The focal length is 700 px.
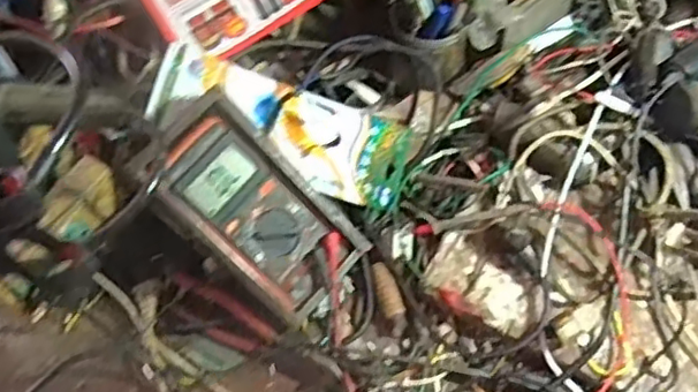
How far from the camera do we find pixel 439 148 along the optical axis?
71.8 centimetres

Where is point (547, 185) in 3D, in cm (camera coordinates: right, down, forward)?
(19.7, -1.1, 69.2)

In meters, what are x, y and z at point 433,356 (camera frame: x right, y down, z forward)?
(0.076, 0.145, 0.628)

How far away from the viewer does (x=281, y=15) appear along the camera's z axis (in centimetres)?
66.9

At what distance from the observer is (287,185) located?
0.62m

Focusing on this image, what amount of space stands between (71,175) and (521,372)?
1.380 ft

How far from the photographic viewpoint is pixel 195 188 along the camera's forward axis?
59.6 centimetres

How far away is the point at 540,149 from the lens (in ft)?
2.22

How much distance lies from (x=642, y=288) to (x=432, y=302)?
192mm

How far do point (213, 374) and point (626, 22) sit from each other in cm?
55.2

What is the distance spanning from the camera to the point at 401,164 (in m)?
0.68

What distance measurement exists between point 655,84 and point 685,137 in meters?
0.06

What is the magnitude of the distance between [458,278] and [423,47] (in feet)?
0.77

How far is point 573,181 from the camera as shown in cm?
67.0

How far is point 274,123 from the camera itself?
0.67m

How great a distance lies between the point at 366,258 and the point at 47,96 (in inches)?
12.44

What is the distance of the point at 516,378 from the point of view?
61.3cm

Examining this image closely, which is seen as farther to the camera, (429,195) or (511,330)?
(429,195)

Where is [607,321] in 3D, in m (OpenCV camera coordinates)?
(0.231, 0.112, 0.623)
